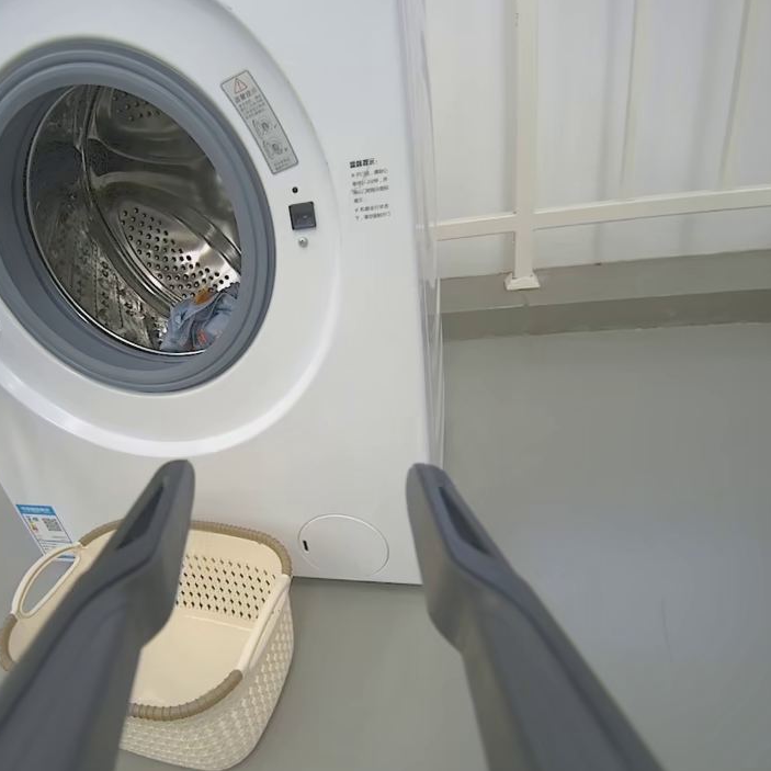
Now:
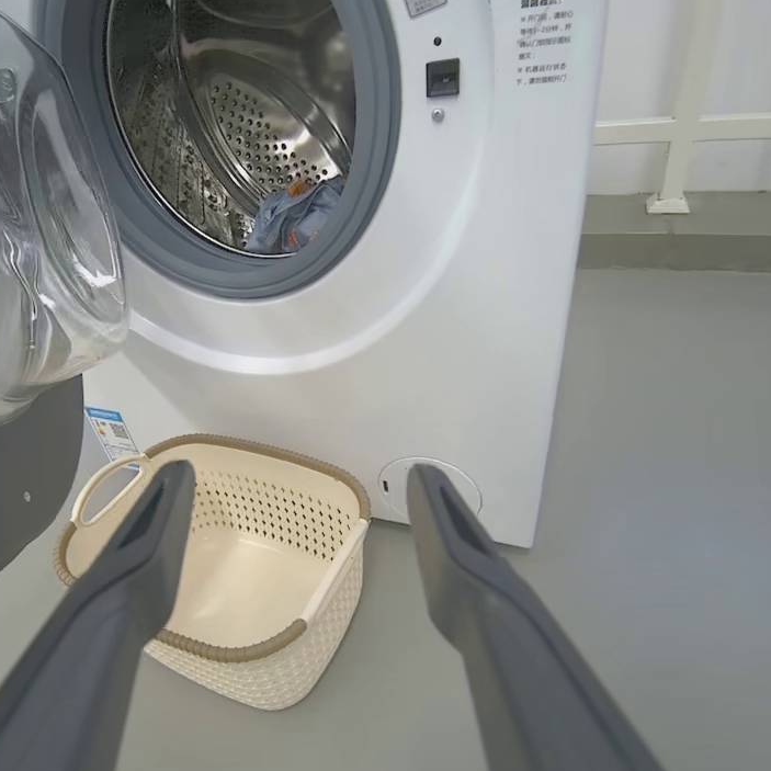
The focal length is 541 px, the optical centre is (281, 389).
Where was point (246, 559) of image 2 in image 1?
[183, 636]
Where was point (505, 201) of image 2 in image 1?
[361, 303]
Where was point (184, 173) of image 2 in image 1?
[101, 285]
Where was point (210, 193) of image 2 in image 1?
[125, 301]
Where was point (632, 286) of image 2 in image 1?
[503, 351]
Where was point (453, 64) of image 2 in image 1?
[309, 205]
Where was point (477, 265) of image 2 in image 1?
[349, 352]
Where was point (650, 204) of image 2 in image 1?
[508, 282]
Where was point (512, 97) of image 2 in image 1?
[354, 228]
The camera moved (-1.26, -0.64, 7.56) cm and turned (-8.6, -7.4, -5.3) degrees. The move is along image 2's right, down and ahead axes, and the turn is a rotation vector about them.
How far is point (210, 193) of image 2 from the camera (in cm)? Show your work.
In image 1: (125, 301)
Lens distortion: small
With the camera's turn undone = (125, 301) rotated by (8.6, 7.4, 5.3) degrees = (207, 207)
Shift in y = 207 - 193 = 14 px
Pixels from centre = 207 - 389 = -182 px
Depth = (focal length · move down - pixels from centre · move ahead) / shift = (541 · (-0.64) - (-182) · 7.56) / 14 = (-346.24 - (-1375.92)) / 14 = 1029.68 / 14 = 73.5 cm
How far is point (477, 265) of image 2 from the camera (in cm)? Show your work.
In image 1: (349, 352)
Lens distortion: small
With the camera's turn undone = (349, 352) rotated by (8.6, 7.4, 5.3) degrees = (431, 277)
Shift in x = 431 - 477 = -46 px
Pixels from centre = 431 - 281 = 150 px
Depth = (focal length · move right - pixels from centre · move ahead) / shift = (541 · (-1.26) - 150 · 7.56) / (-46) = (-681.66 - 1134) / (-46) = -1815.66 / (-46) = 39.5 cm
